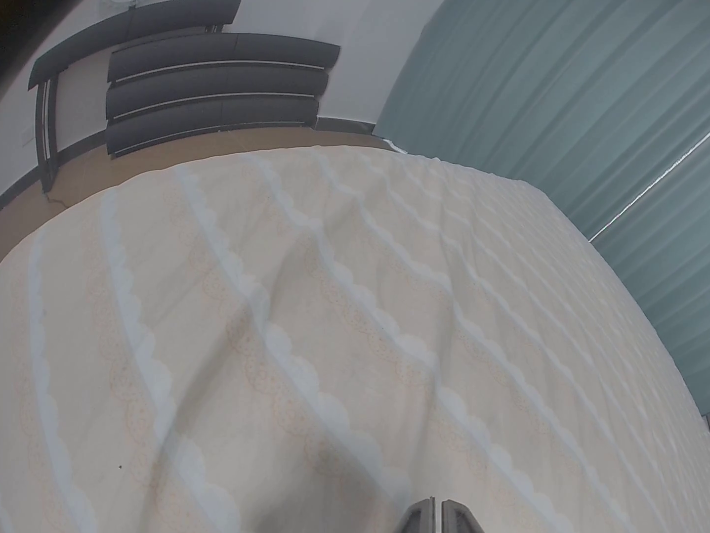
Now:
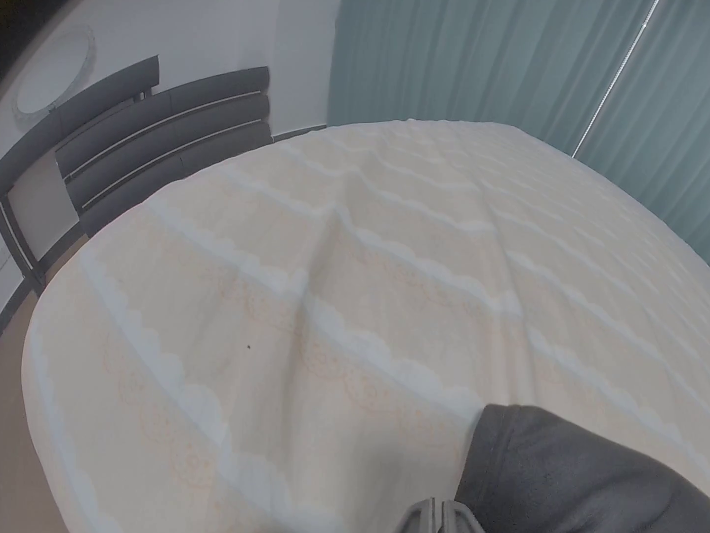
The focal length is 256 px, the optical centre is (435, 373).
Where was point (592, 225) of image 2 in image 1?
[572, 345]
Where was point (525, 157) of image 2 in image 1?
[537, 238]
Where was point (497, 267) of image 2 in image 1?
[414, 419]
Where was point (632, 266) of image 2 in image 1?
[596, 405]
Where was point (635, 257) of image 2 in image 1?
[605, 389]
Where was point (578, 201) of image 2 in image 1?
[570, 307]
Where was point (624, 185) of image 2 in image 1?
[630, 281]
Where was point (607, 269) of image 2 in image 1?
[563, 413]
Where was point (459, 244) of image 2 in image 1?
[383, 375]
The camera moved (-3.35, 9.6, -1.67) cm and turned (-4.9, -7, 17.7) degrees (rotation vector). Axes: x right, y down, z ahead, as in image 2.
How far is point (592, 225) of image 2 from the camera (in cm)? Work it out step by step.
Same point in image 1: (572, 345)
Lens distortion: too large to triangulate
Depth ≈ 32.0 cm
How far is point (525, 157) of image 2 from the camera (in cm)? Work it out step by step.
Same point in image 1: (537, 238)
Lens distortion: too large to triangulate
Depth ≈ 46.2 cm
